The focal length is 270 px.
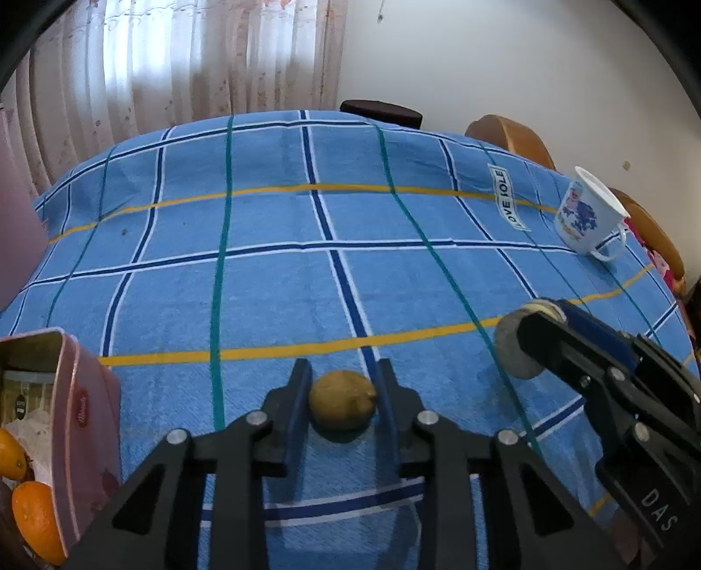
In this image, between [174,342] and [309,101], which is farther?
[309,101]

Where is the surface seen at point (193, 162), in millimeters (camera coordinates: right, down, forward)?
(-147, -135, 210)

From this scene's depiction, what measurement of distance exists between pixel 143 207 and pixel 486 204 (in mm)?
368

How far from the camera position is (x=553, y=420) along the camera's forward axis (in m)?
0.115

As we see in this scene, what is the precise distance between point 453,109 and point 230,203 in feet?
7.759

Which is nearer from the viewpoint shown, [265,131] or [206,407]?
[206,407]

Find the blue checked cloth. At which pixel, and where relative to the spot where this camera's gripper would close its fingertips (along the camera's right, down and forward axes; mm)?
(271, 280), offset (-44, -47, 31)

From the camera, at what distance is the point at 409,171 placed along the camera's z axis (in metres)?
0.250

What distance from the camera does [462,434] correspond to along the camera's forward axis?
0.068 m

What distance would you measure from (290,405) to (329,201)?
0.607 feet

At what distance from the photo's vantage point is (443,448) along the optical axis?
0.208ft

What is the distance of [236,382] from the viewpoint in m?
0.118

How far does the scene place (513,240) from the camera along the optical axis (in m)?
0.234

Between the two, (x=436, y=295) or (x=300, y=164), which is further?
(x=300, y=164)

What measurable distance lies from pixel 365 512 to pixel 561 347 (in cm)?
10.2

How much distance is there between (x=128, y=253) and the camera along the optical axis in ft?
0.543

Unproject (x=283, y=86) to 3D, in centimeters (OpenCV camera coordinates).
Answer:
(-37.2, -134.0, 125.6)

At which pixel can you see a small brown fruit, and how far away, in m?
[342,399], 0.100 m

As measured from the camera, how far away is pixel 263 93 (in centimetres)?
112.8
